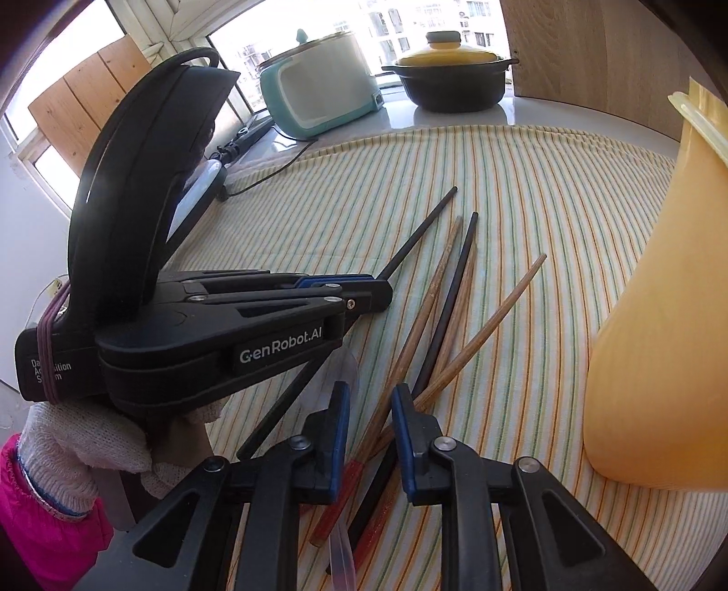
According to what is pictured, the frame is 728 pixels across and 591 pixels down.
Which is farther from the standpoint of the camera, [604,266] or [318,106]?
[318,106]

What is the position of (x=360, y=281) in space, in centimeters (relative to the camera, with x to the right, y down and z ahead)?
(-0.4, -1.7, 14.5)

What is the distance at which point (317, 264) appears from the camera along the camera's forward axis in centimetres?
20.6

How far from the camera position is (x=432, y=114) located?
0.309 m

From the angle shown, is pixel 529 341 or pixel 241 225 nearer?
pixel 529 341

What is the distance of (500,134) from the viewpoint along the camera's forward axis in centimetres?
23.0

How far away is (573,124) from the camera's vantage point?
223mm

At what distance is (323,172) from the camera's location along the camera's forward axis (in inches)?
10.95

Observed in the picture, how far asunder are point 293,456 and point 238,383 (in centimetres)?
2.5

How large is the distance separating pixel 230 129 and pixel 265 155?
277 millimetres

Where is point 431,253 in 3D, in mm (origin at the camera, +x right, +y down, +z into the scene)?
(42, -40, 179)

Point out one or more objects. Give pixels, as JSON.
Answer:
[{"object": "white knit glove", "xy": [86, 436]}, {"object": "pink sleeve", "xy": [41, 513]}]

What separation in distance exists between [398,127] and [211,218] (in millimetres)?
270

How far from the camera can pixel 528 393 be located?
4.70 inches

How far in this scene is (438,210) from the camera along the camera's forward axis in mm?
195

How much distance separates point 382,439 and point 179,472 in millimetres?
97

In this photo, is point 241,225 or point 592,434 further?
point 241,225

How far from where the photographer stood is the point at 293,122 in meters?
0.313
